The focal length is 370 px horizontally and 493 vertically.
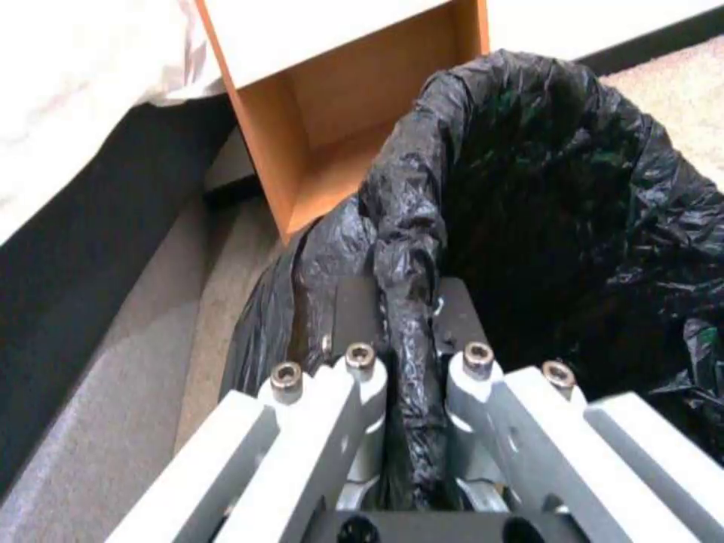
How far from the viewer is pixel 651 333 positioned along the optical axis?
20.4 centimetres

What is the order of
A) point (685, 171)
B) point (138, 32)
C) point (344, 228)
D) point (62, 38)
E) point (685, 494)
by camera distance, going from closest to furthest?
point (685, 494)
point (344, 228)
point (685, 171)
point (62, 38)
point (138, 32)

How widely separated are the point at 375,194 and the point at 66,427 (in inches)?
14.78

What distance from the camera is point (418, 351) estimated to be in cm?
9.6

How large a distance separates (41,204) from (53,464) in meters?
0.17

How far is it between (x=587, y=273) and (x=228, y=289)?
26.65 inches

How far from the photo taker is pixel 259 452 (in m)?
0.08

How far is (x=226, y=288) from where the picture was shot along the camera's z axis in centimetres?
75.6

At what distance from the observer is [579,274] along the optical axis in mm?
208

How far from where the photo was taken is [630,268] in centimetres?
20.0

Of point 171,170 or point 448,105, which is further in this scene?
point 171,170

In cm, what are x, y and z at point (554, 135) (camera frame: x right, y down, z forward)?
(9.1, -4.7, 17.1)

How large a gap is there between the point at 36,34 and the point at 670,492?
42.0 centimetres

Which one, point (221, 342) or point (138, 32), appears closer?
point (138, 32)

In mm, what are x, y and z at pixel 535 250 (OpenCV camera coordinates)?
(97, -8, 203)

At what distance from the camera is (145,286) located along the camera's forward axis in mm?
531

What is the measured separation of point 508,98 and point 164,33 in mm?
423

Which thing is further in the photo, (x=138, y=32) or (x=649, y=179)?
(x=138, y=32)

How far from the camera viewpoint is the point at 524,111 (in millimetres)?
161

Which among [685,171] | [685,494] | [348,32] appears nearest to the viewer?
[685,494]

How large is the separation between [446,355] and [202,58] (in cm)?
61.6

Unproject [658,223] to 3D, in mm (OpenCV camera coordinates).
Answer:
(152, -18, 187)

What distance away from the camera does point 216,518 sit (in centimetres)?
6.5
